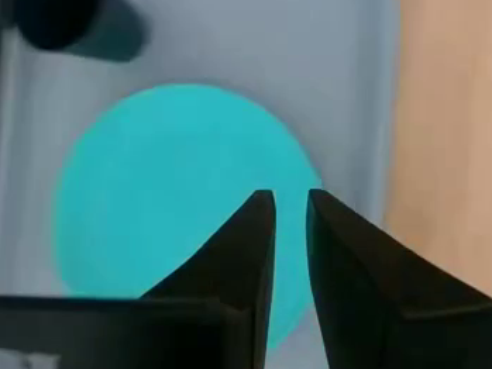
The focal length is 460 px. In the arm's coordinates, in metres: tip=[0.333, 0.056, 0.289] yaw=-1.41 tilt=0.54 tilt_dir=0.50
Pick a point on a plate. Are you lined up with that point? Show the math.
Plate: pixel (160, 185)
Going straight down, the gripper lands at: (325, 207)
Offset right in the picture: about -0.148 m
Offset up in the picture: about 0.019 m
Picture right, in the arm's axes = (cos(yaw), sin(yaw)) = (cos(-1.41), sin(-1.41)) = (0.160, -0.987)
Picture up, in the arm's axes = (-sin(yaw), cos(yaw)) = (0.987, 0.160)
Move = offset right * picture right + offset up * picture up = -0.148 * (0.160, -0.987) + 0.019 * (0.987, 0.160) = (-0.005, 0.149) m
Target = tip + move = (0.333, 0.056) + (-0.005, 0.149) = (0.328, 0.205) m
Distance to move = sqrt((-0.005)^2 + 0.149^2) = 0.149 m
Lined up (within 0.02 m)? 0.149 >= 0.02, so no
